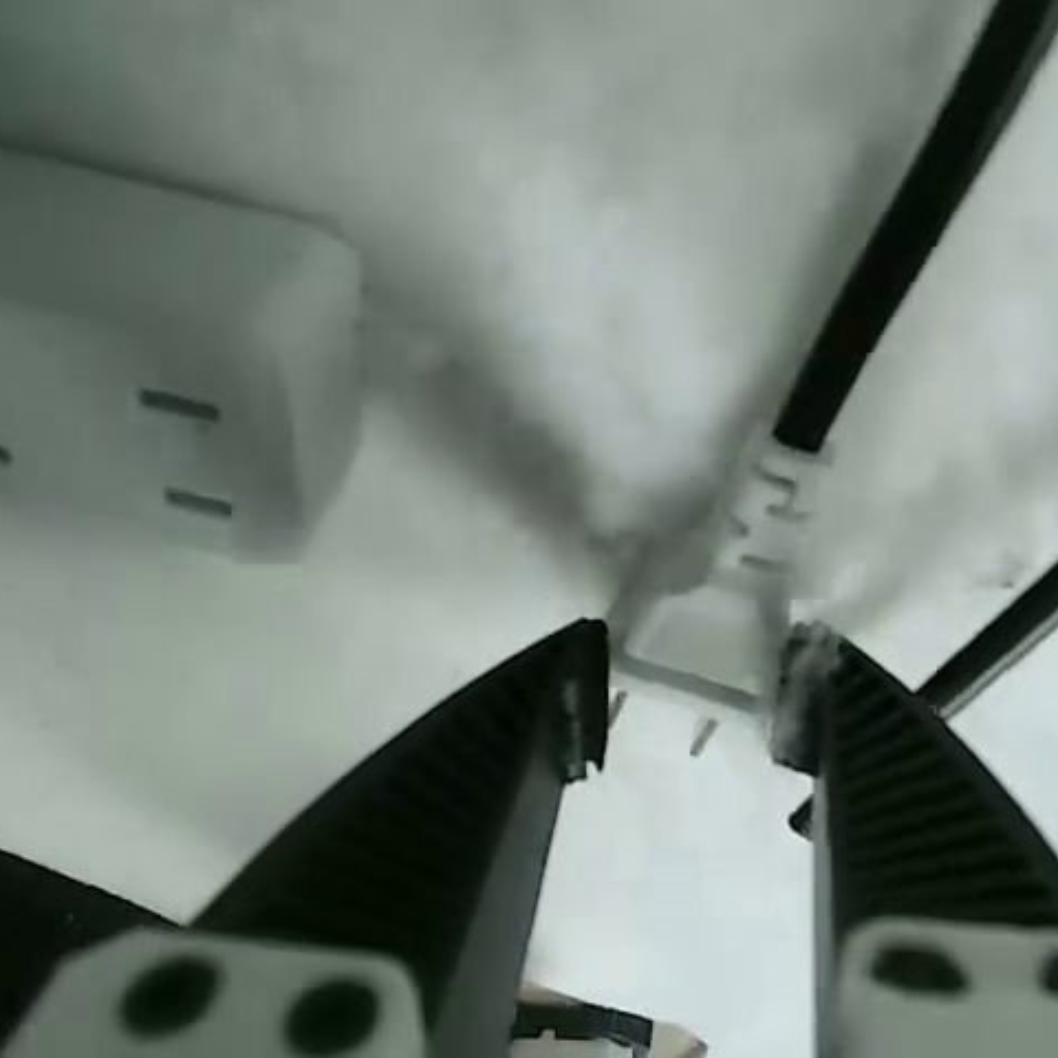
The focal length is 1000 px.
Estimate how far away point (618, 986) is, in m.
0.23
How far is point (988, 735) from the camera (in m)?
0.14
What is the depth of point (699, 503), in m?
0.12
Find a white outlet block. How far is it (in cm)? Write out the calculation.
Pixel: (128, 373)
Opposite edges: (101, 515), (177, 193)
Span in the image = √((177 - 101)² + (515 - 193)²) = 331 px
True span ≈ 3.3 cm
Distance = focal length · true span / span in the image = 1000 · 3.3 / 331 = 10.0 cm
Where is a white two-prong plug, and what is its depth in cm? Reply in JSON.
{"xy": [717, 622], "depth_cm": 12.2}
